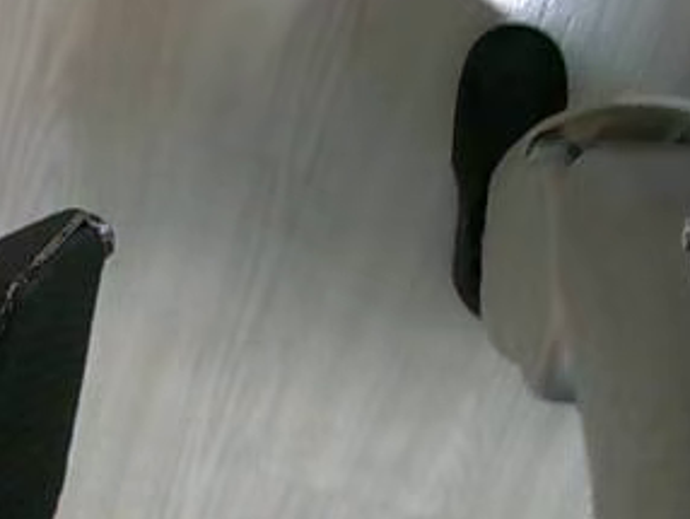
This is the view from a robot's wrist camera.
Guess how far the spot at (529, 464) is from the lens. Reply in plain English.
The spot at (529, 464) appears at a camera distance of 67.0 cm.
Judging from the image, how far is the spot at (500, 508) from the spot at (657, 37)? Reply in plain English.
From the spot at (500, 508) to the spot at (657, 37) it is 32.7 cm.
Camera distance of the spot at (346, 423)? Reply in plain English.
The distance between the lens and the spot at (346, 423) is 66.4 cm.
